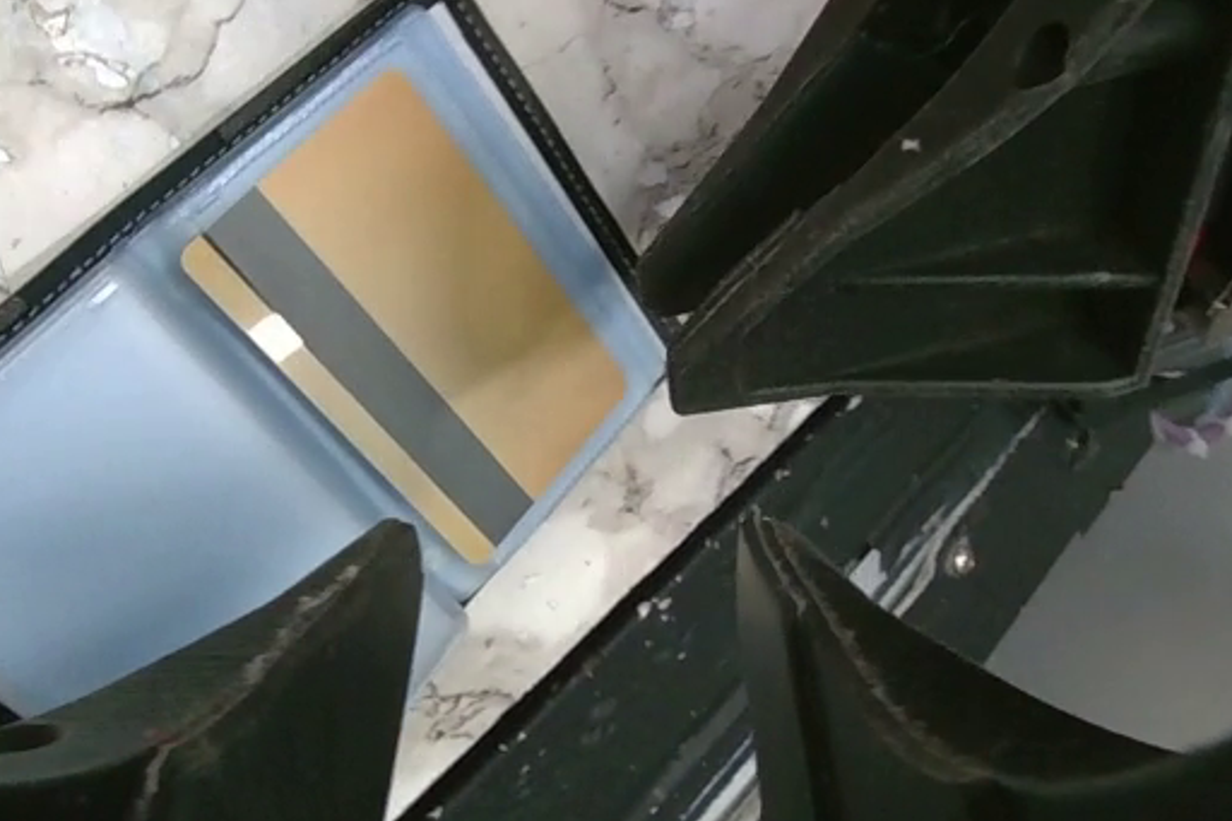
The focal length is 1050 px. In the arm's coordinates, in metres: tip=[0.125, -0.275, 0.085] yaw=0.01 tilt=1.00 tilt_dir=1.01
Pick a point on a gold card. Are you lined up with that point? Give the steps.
Gold card: at (434, 304)
Spot straight below the gripper: (375, 489)
Error right in the picture ≈ 0.012 m
Error up in the picture ≈ 0.035 m
Picture right, in the arm's axes = (cos(yaw), sin(yaw)) = (cos(0.01), sin(0.01)) = (1.000, 0.010)
Picture up, in the arm's axes = (-sin(yaw), cos(yaw)) = (-0.010, 1.000)
Move = error right × picture right + error up × picture up = 0.012 × (1.000, 0.010) + 0.035 × (-0.010, 1.000) = (0.012, 0.035) m
Goal = tip + move = (0.125, -0.275) + (0.012, 0.035) = (0.137, -0.240) m
Distance to move = √(0.012² + 0.035²) = 0.037 m
Lined up (within 0.02 m)? 0.037 ≥ 0.02, so no
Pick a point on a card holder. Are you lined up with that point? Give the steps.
Card holder: at (85, 521)
Spot straight below the gripper: (375, 489)
Error right in the picture ≈ -0.052 m
Error up in the picture ≈ 0.001 m
Picture right, in the arm's axes = (cos(yaw), sin(yaw)) = (cos(0.01), sin(0.01)) = (1.000, 0.010)
Picture up, in the arm's axes = (-sin(yaw), cos(yaw)) = (-0.010, 1.000)
Move = error right × picture right + error up × picture up = -0.052 × (1.000, 0.010) + 0.001 × (-0.010, 1.000) = (-0.052, 0.000) m
Goal = tip + move = (0.125, -0.275) + (-0.052, 0.000) = (0.073, -0.275) m
Distance to move = √((-0.052)² + 0.000²) = 0.052 m
Lined up (within 0.02 m)? 0.052 ≥ 0.02, so no
